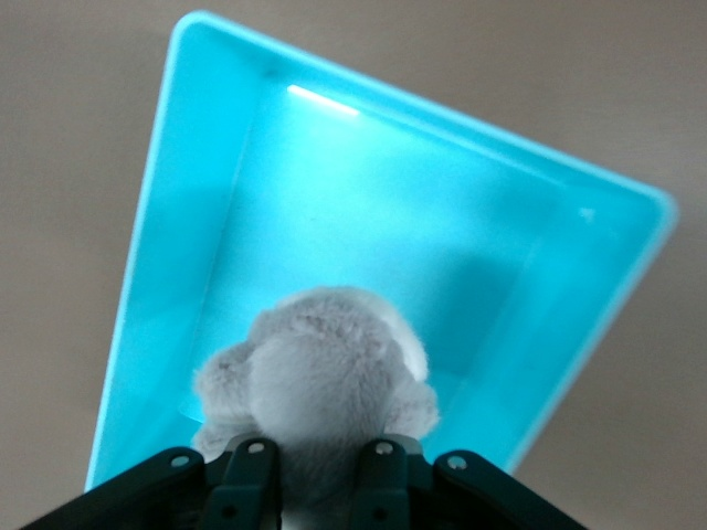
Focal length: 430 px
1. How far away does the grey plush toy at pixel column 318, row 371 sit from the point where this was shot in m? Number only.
0.125
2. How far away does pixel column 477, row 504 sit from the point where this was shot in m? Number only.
0.097
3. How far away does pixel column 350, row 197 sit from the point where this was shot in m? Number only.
0.304
